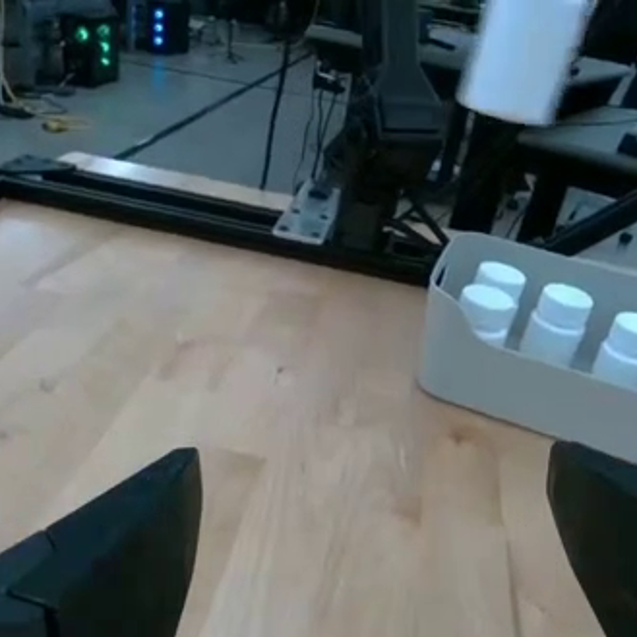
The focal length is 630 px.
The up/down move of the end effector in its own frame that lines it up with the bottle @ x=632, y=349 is 8 centimetres down.
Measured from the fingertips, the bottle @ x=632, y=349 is 37 centimetres away.
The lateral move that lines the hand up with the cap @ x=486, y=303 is 10 centimetres right.
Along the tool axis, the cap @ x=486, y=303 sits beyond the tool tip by 31 centimetres.
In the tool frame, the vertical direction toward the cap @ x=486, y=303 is down.
